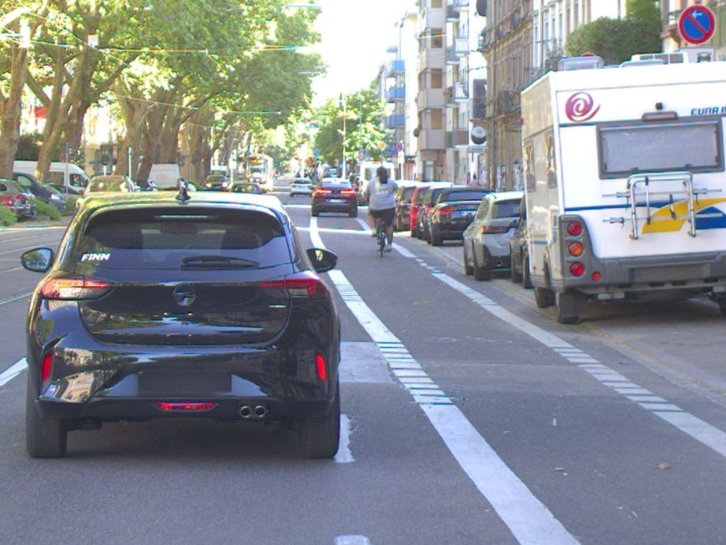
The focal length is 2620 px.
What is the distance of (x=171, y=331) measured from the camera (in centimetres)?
1333

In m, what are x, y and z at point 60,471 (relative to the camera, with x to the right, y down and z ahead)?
(-1.58, 1.03, 13.67)

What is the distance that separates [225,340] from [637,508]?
227 centimetres

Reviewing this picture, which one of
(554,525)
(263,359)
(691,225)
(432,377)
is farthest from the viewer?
(691,225)

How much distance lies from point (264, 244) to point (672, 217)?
14.9 meters

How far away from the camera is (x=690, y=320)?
2917cm

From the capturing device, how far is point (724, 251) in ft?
92.1

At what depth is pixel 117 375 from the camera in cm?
1331

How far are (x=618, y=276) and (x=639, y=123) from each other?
1639 mm

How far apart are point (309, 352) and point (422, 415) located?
3.90 meters

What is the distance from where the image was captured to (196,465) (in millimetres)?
14022

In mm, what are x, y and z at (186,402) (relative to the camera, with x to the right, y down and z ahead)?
(-881, 646, 13092)

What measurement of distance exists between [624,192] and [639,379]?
6838 mm

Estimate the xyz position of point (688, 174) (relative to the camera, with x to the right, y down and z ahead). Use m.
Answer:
(3.44, -1.03, 27.88)

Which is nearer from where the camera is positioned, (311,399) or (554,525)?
(554,525)

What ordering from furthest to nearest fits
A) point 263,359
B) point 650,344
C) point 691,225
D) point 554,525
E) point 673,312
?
1. point 673,312
2. point 691,225
3. point 650,344
4. point 263,359
5. point 554,525

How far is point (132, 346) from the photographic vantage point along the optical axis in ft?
43.6

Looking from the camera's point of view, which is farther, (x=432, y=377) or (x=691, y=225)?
(x=691, y=225)

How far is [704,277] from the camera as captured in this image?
27916 millimetres

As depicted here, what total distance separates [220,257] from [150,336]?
0.57 meters

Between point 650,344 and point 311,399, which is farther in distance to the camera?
point 650,344

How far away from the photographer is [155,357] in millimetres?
13199

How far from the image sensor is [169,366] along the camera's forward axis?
13.2 metres
